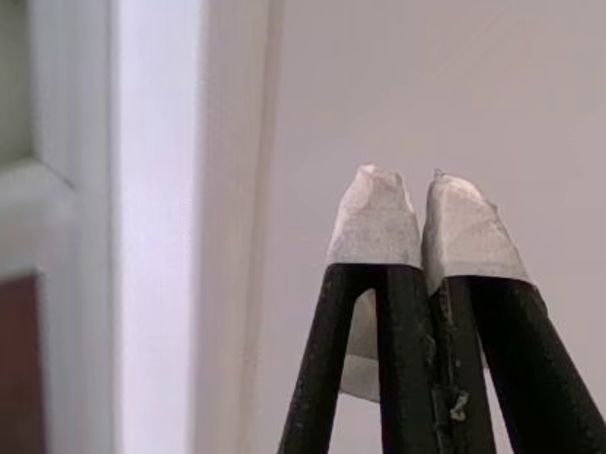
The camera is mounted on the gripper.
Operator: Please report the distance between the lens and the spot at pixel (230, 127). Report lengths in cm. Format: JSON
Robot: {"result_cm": 70.1}
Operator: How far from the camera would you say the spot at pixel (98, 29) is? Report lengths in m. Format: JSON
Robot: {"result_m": 0.765}
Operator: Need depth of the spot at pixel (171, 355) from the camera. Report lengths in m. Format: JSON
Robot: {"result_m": 0.844}
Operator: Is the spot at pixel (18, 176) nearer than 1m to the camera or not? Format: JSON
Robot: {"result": true}
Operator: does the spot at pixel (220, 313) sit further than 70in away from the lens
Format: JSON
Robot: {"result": false}
